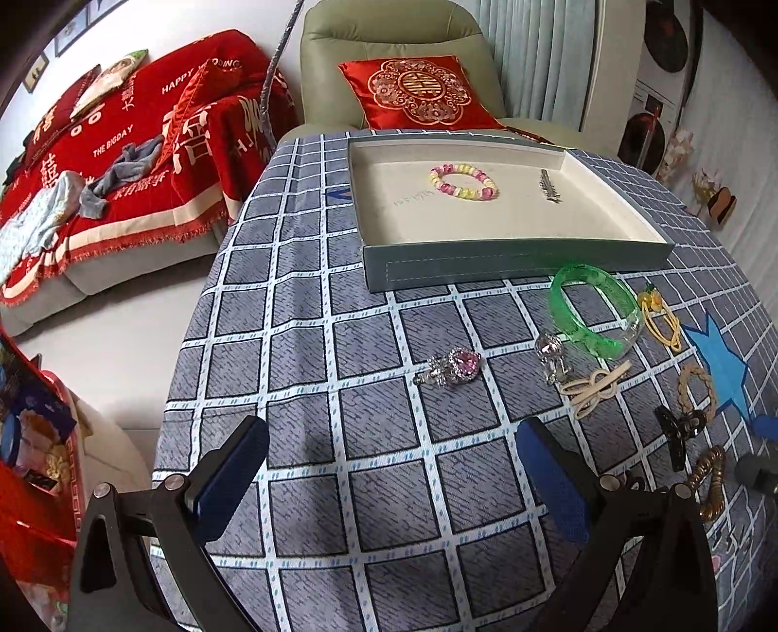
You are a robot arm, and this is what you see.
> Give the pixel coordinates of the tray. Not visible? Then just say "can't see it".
(x=511, y=262)
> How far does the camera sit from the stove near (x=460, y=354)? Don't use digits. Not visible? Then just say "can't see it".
can't see it
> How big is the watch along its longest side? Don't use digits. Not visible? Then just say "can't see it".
can't see it
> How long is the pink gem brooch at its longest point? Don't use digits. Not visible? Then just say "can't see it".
thirty-two millimetres
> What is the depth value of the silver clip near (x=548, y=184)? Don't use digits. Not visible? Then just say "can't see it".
two hundred seventy-two millimetres
